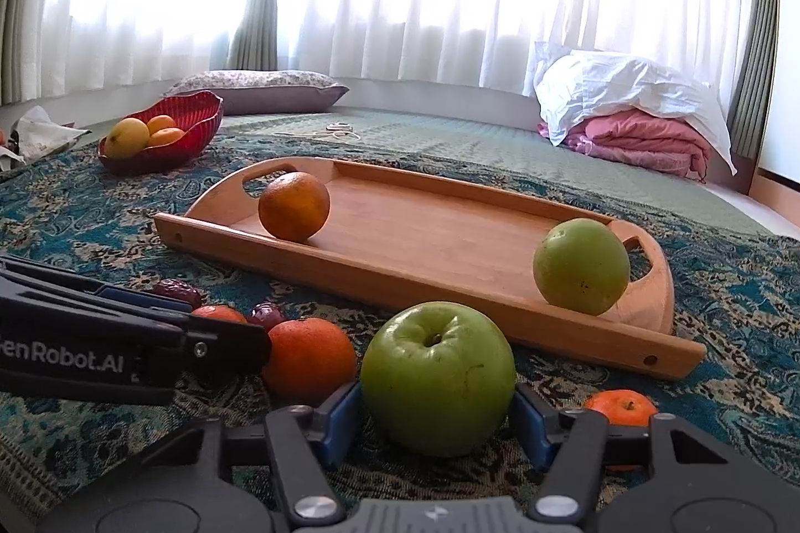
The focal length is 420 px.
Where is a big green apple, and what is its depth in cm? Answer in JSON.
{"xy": [438, 377], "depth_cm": 11.1}
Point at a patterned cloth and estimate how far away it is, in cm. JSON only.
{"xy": [748, 323], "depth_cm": 28.1}
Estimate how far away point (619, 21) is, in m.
1.349
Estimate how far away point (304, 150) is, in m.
0.628
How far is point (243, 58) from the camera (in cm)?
147.0
